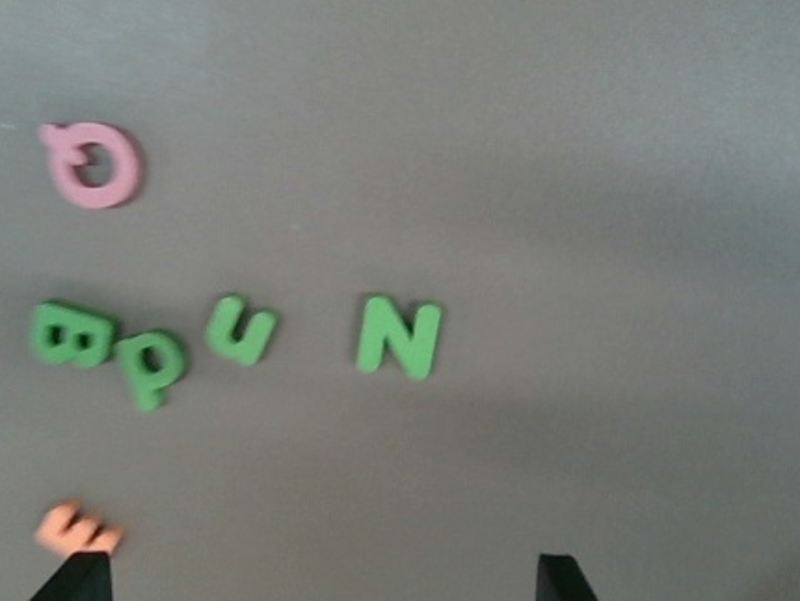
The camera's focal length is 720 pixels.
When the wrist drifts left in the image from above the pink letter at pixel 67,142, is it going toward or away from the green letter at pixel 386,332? away from
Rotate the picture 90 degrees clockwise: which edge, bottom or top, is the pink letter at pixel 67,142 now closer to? top
